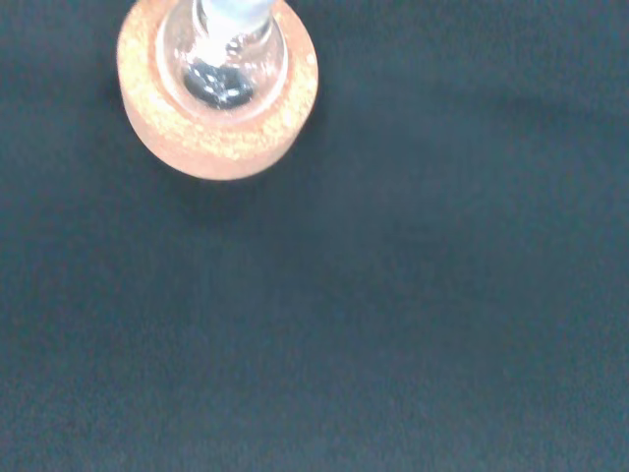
camera depth of the spot at (290,331) (millimeters): 252
depth reading for the spot at (449,73) (millimeters): 296
d_depth(the spot at (428,199), the spot at (159,380)) (millimeters): 44
